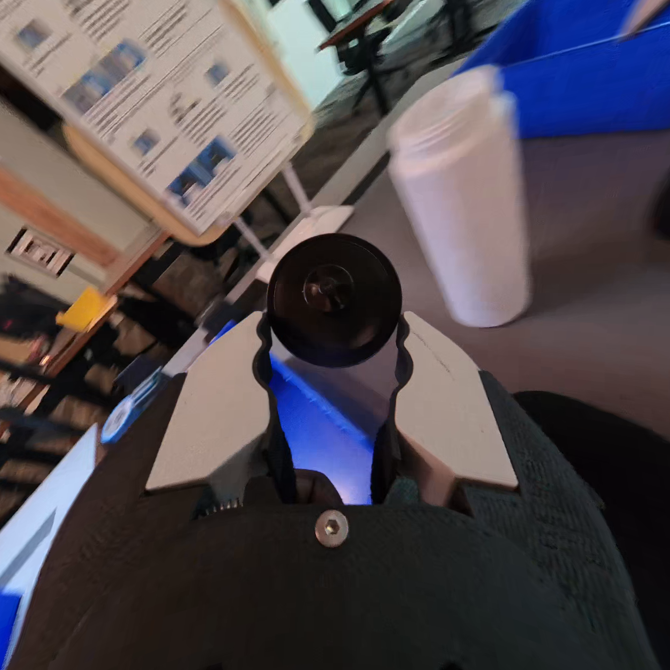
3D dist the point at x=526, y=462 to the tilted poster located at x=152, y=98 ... 60 centimeters
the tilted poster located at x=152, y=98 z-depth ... 41 centimeters
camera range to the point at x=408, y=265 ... 41 centimeters
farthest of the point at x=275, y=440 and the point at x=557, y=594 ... The point at x=275, y=440
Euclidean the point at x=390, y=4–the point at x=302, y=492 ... 281 centimeters
